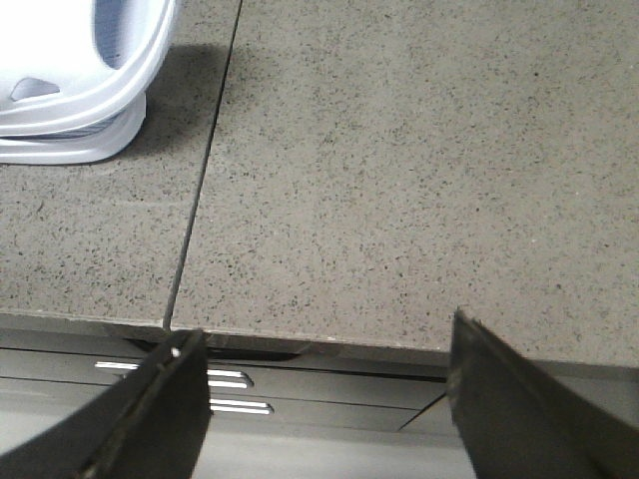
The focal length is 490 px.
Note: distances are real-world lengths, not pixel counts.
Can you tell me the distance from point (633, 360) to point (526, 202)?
111 millimetres

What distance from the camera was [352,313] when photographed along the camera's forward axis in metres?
0.29

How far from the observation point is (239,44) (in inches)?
15.66

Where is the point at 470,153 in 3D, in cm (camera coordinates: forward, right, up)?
(34.5, 10.8, 5.2)

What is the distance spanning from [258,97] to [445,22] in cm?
16.8

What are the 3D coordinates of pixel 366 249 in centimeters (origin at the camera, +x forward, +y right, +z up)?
(31.2, 3.2, -1.4)

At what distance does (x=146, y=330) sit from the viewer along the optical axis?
0.980ft

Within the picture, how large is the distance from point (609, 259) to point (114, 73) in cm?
31.6

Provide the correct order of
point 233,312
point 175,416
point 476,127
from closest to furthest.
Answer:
point 175,416 → point 233,312 → point 476,127

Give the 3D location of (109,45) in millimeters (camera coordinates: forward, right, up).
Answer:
(293, -122, 108)

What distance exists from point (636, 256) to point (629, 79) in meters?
0.15

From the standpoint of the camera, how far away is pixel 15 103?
293mm

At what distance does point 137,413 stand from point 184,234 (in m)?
0.25

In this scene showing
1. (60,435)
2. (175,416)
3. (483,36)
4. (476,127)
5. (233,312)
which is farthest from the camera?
(483,36)

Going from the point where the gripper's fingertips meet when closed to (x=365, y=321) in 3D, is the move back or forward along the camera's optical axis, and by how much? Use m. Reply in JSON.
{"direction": "forward", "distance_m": 0.174}

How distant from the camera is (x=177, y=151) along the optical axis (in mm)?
351

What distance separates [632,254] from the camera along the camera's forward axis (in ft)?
1.01

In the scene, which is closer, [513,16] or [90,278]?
[90,278]

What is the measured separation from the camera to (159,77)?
38.3 cm

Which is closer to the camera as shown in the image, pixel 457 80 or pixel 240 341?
pixel 240 341

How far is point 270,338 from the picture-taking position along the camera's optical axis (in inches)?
11.48

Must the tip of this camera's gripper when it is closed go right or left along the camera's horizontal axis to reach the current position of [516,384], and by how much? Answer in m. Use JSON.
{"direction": "right", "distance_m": 0.031}

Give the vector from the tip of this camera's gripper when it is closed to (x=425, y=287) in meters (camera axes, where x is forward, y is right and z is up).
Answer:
(0.183, 0.064, -0.005)

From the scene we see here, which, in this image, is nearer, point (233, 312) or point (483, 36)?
point (233, 312)

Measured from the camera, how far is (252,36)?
40.2 centimetres

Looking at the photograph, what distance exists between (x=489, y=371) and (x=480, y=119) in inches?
11.80

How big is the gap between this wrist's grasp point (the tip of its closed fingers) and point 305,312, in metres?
0.18
